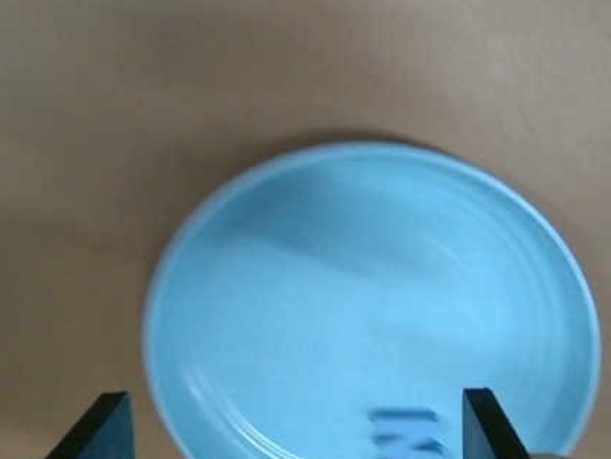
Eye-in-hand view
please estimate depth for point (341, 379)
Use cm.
about 27.4 cm
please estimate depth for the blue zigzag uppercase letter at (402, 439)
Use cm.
about 27.6 cm
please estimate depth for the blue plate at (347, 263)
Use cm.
about 25.4 cm
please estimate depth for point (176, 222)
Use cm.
about 26.1 cm
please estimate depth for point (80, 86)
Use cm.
about 24.6 cm
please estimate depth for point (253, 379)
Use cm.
about 27.8 cm
